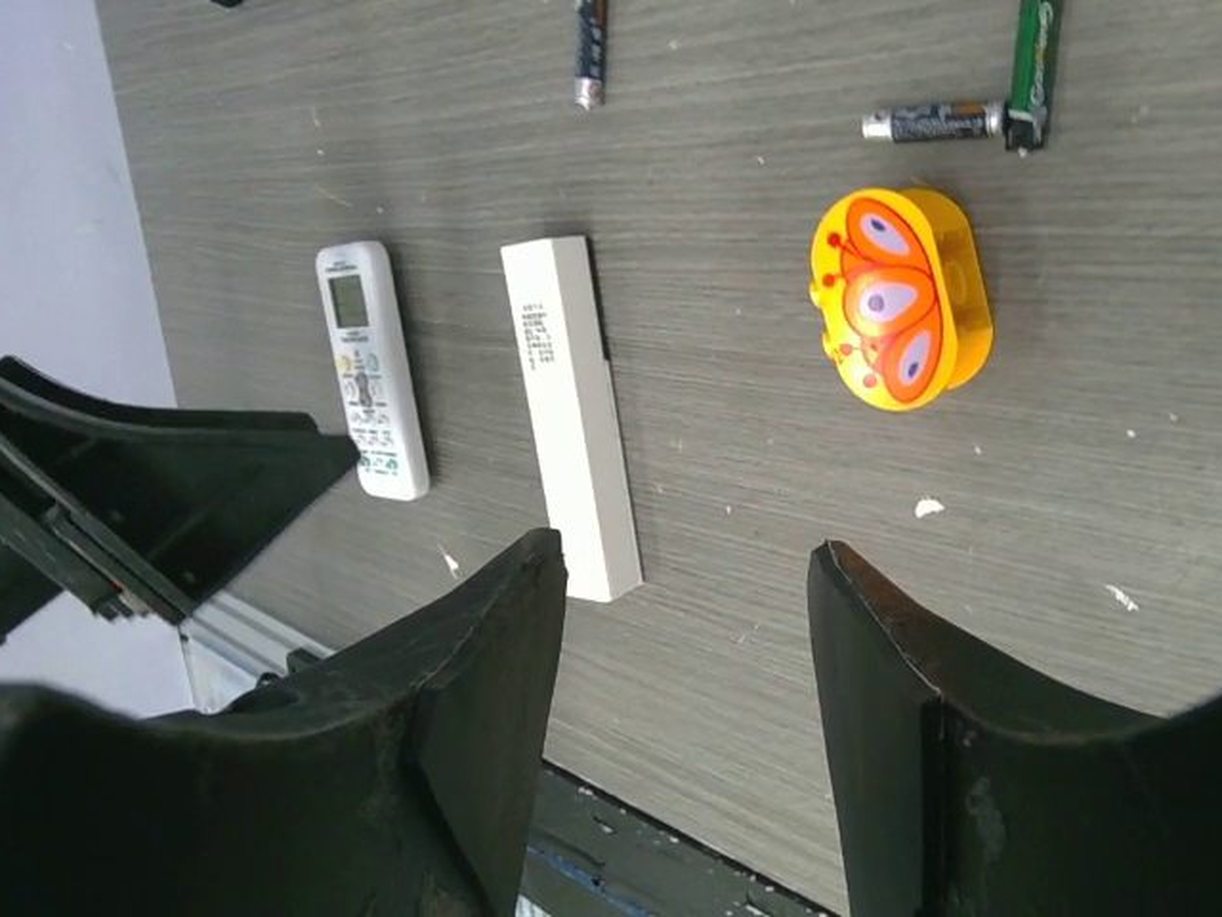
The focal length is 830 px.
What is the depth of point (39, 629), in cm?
65.3
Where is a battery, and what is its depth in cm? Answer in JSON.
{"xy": [957, 119], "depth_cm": 23.4}
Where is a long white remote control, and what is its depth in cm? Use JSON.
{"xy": [350, 266], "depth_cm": 40.6}
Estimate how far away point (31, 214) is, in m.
0.590
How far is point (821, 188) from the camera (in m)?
0.273
